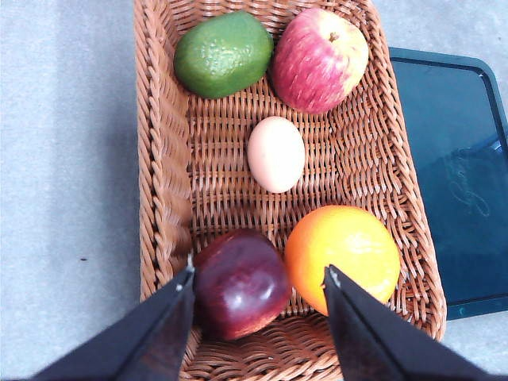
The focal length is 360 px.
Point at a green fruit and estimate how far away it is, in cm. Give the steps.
Location: (223, 55)
Edges: (177, 78), (267, 33)
Apparent size = sqrt((267 - 177)^2 + (78 - 33)^2) = 101 px
True size: about 7.5 cm
Depth = focal length * true size / apparent size = 360 * 7.5 / 101 = 26.7 cm
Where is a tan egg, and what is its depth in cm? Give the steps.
Location: (275, 148)
Edges: (276, 117), (276, 192)
Apparent size = 192 - 117 = 75 px
True size: about 5.7 cm
Depth = focal length * true size / apparent size = 360 * 5.7 / 75 = 27.4 cm
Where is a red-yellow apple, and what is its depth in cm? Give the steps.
Location: (321, 51)
Edges: (279, 43), (358, 83)
Apparent size = sqrt((358 - 279)^2 + (83 - 43)^2) = 89 px
True size: about 6.8 cm
Depth = focal length * true size / apparent size = 360 * 6.8 / 89 = 27.5 cm
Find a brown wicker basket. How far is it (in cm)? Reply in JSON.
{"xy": [200, 192], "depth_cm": 27.3}
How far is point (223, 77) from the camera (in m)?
0.258
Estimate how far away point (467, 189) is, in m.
0.368
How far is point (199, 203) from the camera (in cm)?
27.0
